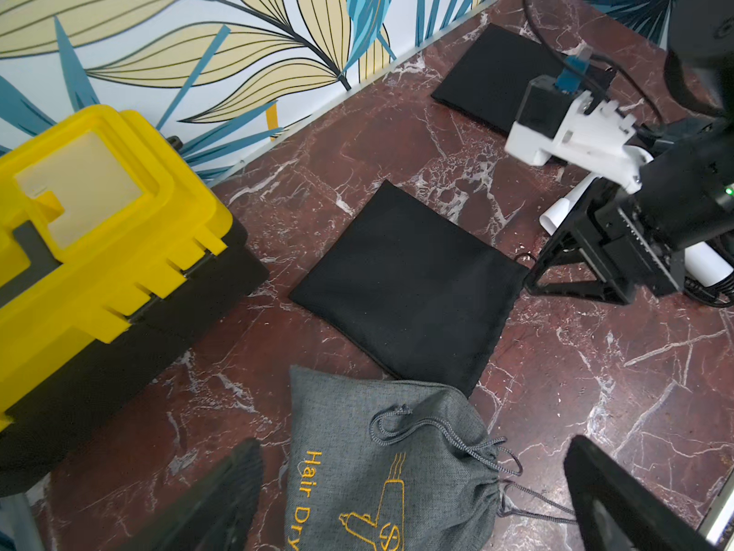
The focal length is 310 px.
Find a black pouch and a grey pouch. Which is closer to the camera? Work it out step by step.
Black pouch: pixel (412, 288), depth ≈ 40.5 cm
Grey pouch: pixel (394, 469), depth ≈ 27.6 cm
Compare the depths: 27.6 < 40.5
Closer to the camera: grey pouch
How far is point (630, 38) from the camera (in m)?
0.588
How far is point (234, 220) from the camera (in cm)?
30.2
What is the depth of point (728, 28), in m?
0.121
